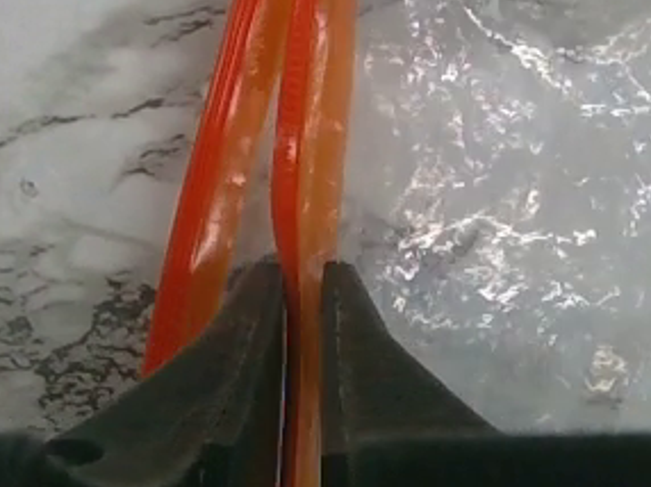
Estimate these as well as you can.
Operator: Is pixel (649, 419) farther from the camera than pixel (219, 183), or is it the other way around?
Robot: pixel (649, 419)
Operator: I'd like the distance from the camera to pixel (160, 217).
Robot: roughly 17.1 centimeters
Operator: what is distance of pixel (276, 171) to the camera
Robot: roughly 16.5 centimeters
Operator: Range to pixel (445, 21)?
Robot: roughly 18.1 centimeters
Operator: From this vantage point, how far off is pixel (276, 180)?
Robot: roughly 16.5 centimeters
